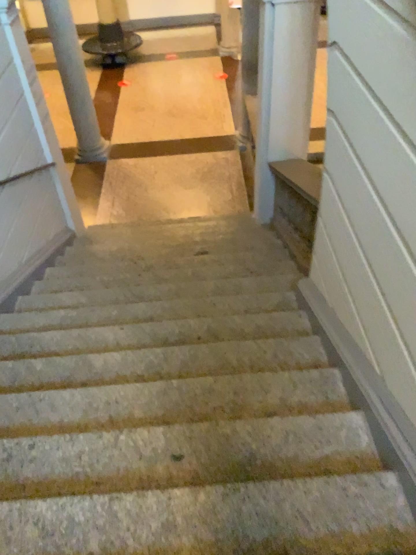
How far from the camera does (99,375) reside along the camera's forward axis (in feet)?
8.55

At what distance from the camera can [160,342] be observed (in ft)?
9.61

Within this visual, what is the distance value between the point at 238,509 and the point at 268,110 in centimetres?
378

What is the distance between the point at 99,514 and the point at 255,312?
72.8 inches

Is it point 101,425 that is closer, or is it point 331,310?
point 101,425

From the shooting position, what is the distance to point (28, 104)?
407cm

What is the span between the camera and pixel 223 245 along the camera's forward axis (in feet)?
16.0

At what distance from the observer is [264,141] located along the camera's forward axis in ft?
15.6

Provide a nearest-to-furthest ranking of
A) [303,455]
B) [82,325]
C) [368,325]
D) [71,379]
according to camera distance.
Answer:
[303,455]
[368,325]
[71,379]
[82,325]

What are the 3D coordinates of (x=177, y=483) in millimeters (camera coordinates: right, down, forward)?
(-117, 844, 1854)

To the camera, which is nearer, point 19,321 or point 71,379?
point 71,379

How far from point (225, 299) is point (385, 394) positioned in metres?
1.74

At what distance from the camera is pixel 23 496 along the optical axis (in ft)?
6.06

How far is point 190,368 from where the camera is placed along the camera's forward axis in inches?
103

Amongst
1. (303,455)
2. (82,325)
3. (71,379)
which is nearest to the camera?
(303,455)

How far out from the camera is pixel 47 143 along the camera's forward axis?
14.8 feet

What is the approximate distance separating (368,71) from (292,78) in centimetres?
261

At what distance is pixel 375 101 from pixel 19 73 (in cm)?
328

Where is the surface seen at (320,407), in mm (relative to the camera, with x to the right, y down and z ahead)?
(529, 632, 2164)

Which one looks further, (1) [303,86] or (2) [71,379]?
(1) [303,86]

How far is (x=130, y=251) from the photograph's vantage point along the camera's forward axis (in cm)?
484

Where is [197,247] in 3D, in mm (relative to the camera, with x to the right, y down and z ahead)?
(-103, -256, 4855)

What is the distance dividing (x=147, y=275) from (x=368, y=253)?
2.42 meters
